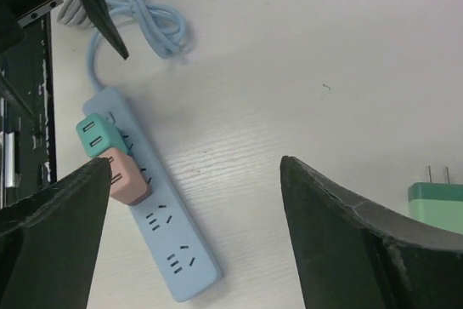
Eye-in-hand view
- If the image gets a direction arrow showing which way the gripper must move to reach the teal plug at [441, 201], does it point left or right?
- Right.
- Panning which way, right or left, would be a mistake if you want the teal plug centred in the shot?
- Left.
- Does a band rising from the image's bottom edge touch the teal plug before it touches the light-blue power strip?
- No.
